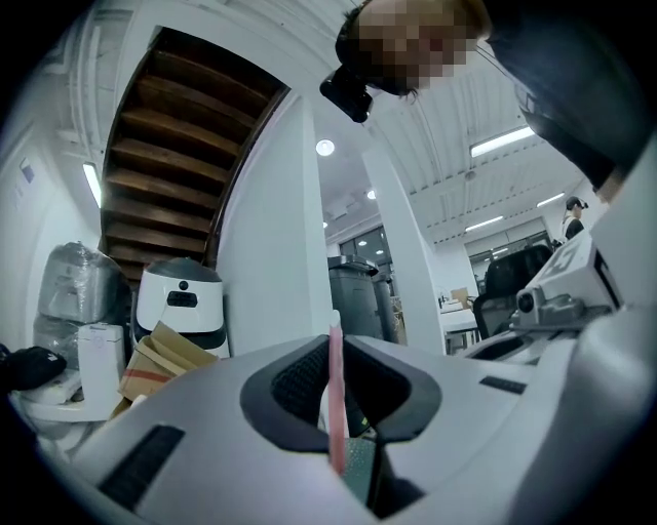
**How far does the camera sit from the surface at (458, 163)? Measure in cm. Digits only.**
166.7

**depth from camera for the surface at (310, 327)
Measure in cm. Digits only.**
40.9

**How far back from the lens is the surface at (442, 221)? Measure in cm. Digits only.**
322.3

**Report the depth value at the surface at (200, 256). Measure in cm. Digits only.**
153.3

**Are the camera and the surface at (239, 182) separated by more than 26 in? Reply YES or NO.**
YES.

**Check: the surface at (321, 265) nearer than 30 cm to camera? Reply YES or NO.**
NO.

